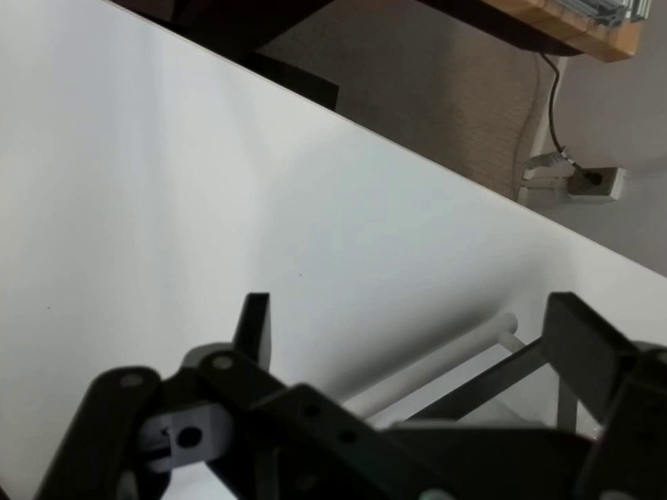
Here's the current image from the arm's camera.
Operator: What's the distance to the handle at (x=441, y=362) from the camera position?
A. 200 mm
B. 407 mm
Robot: B.
Operator: Could you check if the spot at (x=580, y=386) is closer to the camera than 400 mm?
A. No
B. Yes
Robot: B.
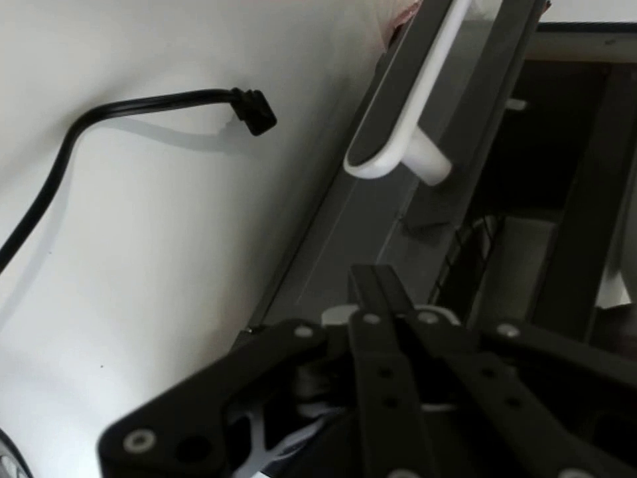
Operator: What's the distance to the loose black plug at (x=254, y=109) from the camera position?
A. 278 mm
B. 435 mm
Robot: A.
Operator: Could you check if the spot at (x=52, y=417) is closer to the camera than 500 mm?
A. No
B. Yes
Robot: B.
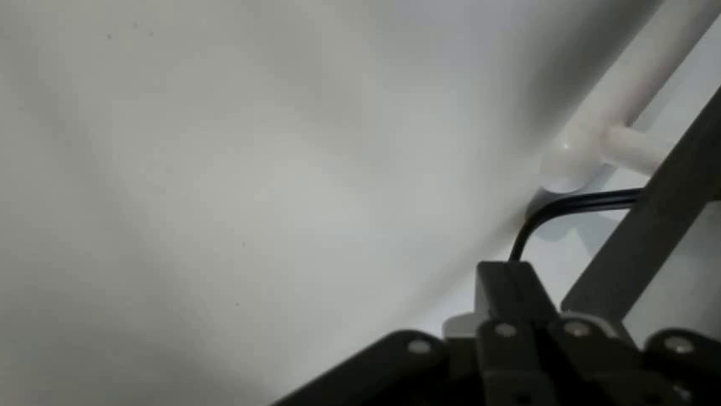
Operator: What's the distance to the pale bar handle at (x=647, y=57) from the camera position?
A. 139 mm
B. 217 mm
Robot: B.
Operator: Could you check if the spot at (x=614, y=89) is closer to the camera than 130 mm?
A. Yes
B. No
Robot: B.
